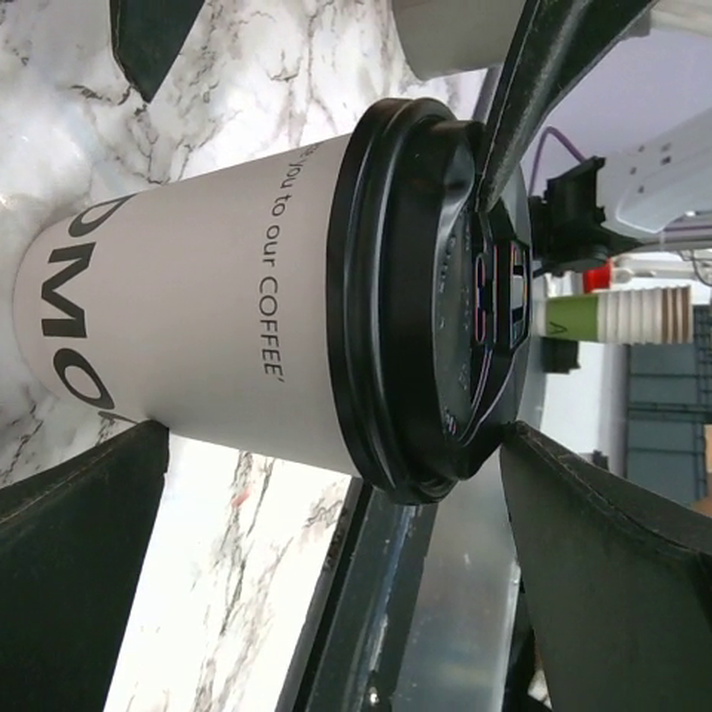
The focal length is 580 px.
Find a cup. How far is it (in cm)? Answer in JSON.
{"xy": [279, 304], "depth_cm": 10.6}
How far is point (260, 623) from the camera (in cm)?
26.4
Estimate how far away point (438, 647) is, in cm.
50.9
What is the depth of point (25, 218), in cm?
15.7
